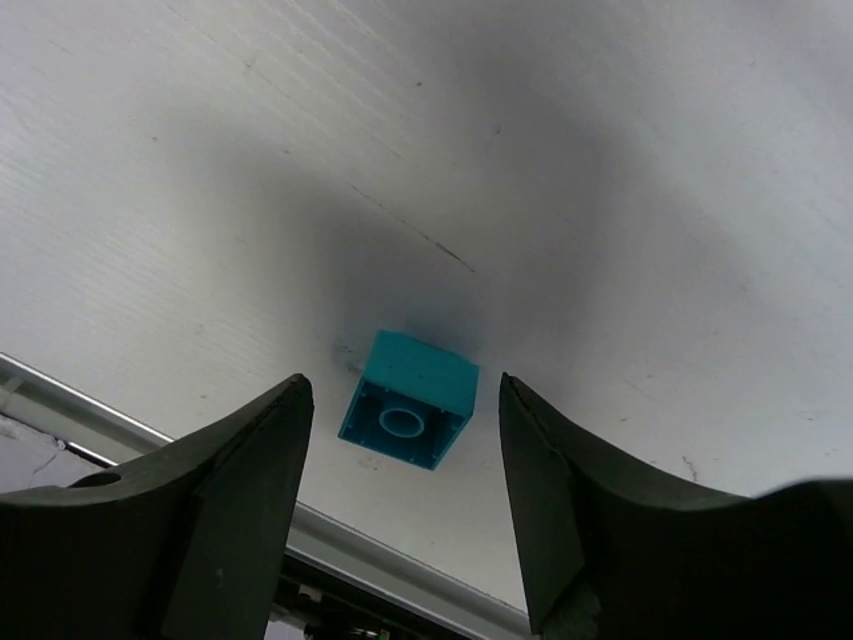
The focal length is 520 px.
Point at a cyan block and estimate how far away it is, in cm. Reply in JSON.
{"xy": [416, 392], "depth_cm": 13.8}
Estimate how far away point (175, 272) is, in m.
0.156
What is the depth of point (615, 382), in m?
0.154
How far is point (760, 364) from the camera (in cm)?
14.0
